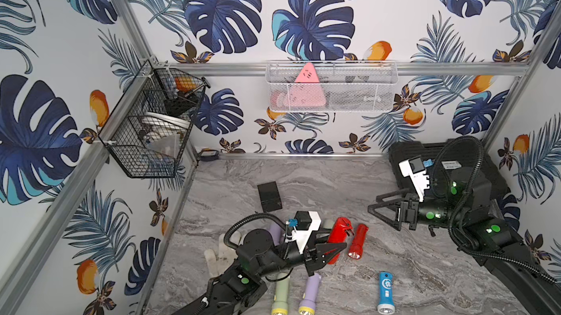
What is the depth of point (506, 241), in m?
0.516
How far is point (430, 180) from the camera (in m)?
0.621
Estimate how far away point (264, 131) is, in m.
1.198
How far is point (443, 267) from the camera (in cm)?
93.7
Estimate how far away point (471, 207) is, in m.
0.544
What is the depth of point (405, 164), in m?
0.619
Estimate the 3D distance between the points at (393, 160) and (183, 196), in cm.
83.6
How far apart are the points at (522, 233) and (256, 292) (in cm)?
90.9
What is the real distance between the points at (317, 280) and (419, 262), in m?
0.330
